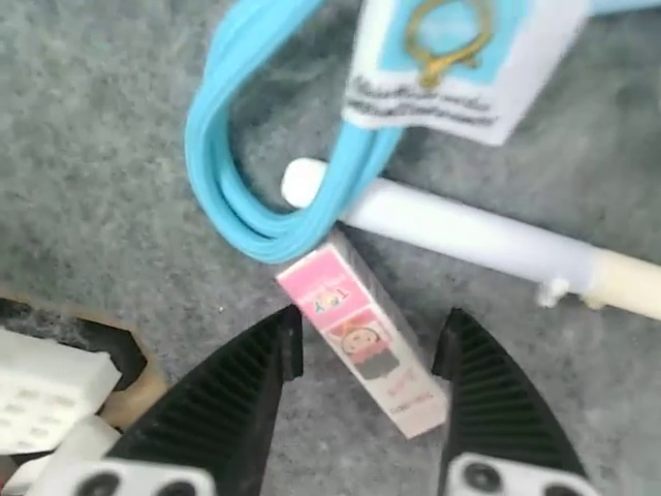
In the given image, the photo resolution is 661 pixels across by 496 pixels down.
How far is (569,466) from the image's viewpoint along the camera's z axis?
0.078 meters

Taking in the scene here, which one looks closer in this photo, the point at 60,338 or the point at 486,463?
the point at 486,463

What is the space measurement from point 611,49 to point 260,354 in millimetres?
98

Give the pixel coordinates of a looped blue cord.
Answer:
(206, 157)

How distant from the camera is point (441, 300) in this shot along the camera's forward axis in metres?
0.121

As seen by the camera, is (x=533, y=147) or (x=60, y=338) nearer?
(x=533, y=147)

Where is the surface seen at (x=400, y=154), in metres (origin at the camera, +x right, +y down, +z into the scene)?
(0.013, -0.021, 0.105)

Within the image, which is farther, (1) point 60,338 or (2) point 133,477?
(1) point 60,338

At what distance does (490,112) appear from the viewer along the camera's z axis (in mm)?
77

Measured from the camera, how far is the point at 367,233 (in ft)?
0.373

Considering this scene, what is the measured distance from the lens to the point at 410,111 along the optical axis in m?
0.078

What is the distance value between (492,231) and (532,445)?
0.044m

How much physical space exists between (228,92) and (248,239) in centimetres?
3.3

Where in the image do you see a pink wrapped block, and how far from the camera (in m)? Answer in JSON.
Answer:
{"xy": [363, 348], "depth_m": 0.113}

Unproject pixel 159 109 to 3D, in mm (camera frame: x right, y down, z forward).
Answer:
(-40, -31, 104)

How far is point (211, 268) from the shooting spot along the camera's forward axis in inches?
4.82

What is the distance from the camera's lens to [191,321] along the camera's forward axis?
0.131m

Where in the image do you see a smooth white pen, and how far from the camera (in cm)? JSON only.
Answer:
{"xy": [465, 237], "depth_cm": 10.4}

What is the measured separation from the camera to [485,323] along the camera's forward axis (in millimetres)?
123

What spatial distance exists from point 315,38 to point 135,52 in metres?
0.038
